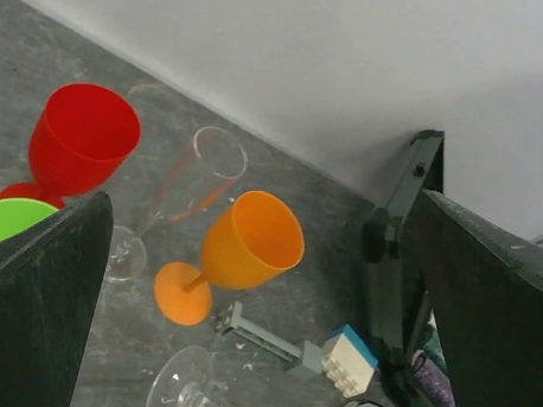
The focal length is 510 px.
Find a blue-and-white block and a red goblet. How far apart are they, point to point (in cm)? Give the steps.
Blue-and-white block: pixel (347, 362), depth ≈ 64.1 cm
Red goblet: pixel (85, 137), depth ≈ 48.0 cm
Gap in the image plane ≈ 38.9 cm
Depth gap = 64.1 − 48.0 = 16.1 cm
Total distance = √(gap in the image plane² + depth gap²) = √(38.9² + 16.1²) = 42.1 cm
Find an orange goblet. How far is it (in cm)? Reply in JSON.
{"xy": [232, 261], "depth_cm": 47.4}
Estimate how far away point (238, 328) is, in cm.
58.7
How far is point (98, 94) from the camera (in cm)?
46.0
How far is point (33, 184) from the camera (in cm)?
54.3
